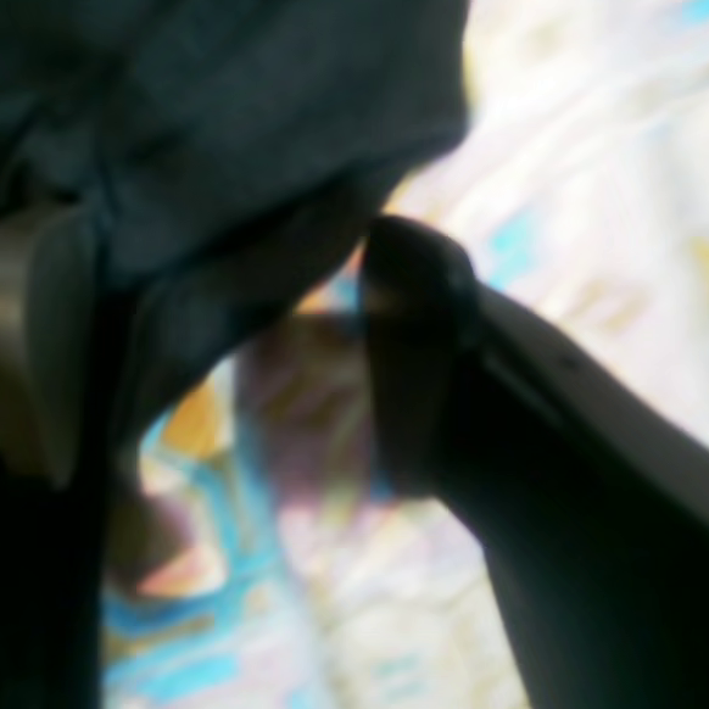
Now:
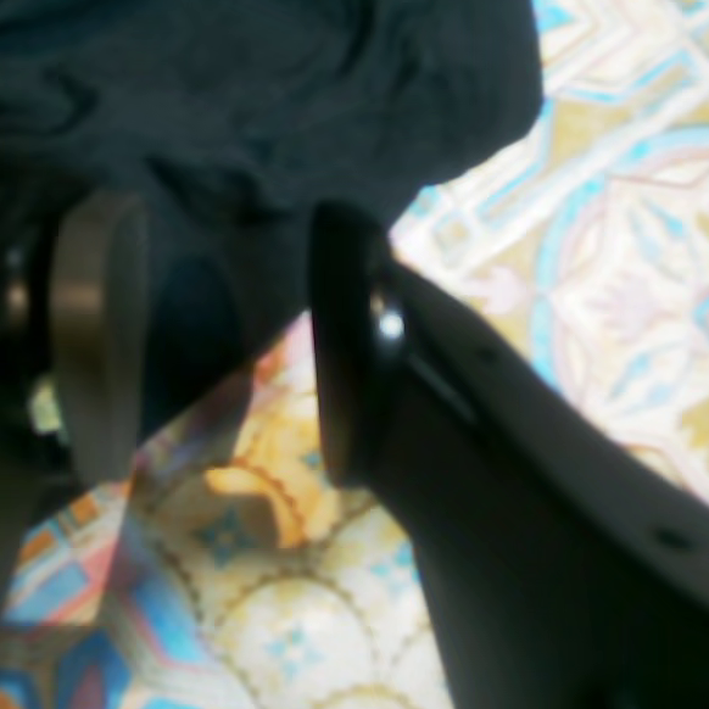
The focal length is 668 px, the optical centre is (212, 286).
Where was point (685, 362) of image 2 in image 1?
out of view
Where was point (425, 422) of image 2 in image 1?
on the gripper
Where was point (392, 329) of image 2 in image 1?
on the gripper
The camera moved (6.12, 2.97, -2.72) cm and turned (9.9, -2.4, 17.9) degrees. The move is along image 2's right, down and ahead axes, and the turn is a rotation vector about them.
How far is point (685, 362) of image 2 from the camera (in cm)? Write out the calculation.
In image 1: out of view, so can't triangulate
Depth by eye ~ 14.6 cm
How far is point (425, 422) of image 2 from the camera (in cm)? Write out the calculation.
In image 1: it moves with the camera, so can't triangulate
Depth by eye ~ 7.9 cm
